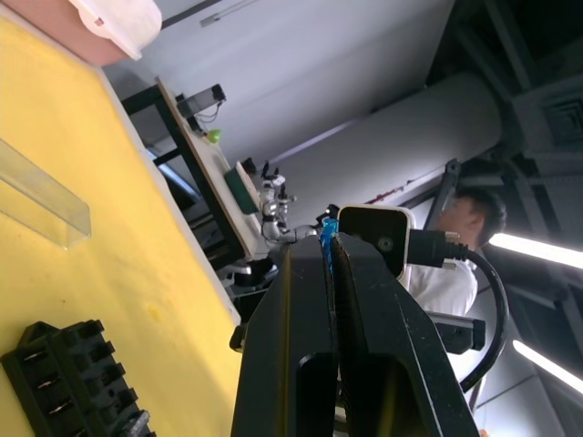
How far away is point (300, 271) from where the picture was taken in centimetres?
7.4

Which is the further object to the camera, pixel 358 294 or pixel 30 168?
pixel 30 168

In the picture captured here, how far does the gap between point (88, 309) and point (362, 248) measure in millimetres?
244

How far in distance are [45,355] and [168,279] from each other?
0.250 metres

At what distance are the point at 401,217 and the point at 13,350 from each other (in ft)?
0.717

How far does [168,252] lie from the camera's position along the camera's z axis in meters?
0.473

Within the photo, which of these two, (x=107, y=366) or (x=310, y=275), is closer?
(x=310, y=275)

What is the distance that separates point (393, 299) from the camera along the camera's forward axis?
0.068 meters

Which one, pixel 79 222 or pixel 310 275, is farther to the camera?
pixel 79 222

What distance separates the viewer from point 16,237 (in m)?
0.224

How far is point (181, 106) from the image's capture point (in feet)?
4.500

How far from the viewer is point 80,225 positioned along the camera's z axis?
0.270m

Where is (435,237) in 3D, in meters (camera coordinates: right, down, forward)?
(0.085, 0.013, 0.208)

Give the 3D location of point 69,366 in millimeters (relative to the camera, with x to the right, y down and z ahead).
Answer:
(-111, 77, 178)

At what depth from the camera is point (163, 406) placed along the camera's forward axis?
28.1 centimetres

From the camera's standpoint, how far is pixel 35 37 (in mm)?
409

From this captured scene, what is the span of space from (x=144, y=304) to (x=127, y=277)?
0.101 ft

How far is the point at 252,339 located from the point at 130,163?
19.80 inches

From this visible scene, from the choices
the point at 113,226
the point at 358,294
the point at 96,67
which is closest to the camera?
the point at 358,294

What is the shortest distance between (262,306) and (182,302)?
1.299 feet

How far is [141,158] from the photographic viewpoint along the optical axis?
22.67 inches

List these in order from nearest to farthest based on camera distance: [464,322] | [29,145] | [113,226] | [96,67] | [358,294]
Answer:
1. [358,294]
2. [464,322]
3. [29,145]
4. [113,226]
5. [96,67]

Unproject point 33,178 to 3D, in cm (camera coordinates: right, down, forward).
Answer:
(-17.9, -2.5, 24.7)
